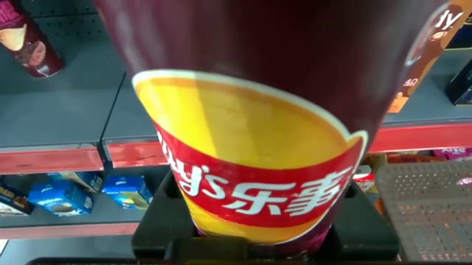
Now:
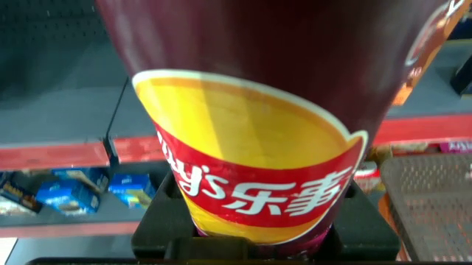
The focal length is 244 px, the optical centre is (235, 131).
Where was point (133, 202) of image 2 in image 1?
[128, 204]
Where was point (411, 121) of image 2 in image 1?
[407, 129]
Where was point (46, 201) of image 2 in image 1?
[39, 202]
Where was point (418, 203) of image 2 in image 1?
[411, 210]
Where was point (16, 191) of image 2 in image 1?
[7, 192]
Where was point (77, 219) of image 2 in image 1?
[71, 220]
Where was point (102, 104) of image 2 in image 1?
[95, 107]
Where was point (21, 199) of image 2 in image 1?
[13, 200]
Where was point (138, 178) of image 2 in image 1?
[132, 180]
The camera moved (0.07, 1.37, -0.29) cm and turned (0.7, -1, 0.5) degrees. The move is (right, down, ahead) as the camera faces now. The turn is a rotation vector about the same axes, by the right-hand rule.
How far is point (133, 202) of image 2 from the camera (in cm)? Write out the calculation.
Match in image 1: (128, 204)
Lens distortion: small
With the camera's turn undone = (128, 204) rotated by (-0.7, 1, -0.5) degrees = (133, 208)
Shift in y = 208 - 202 = 6 px, too small to triangulate
Estimated depth ≈ 71.0 cm
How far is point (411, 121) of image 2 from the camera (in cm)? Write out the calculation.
Match in image 1: (407, 129)
Lens distortion: small
With the camera's turn undone = (407, 129) rotated by (-0.7, 1, -0.5) degrees = (413, 130)
Shift in y = 130 - 121 = 9 px, too small to triangulate
Estimated depth ≈ 35.9 cm
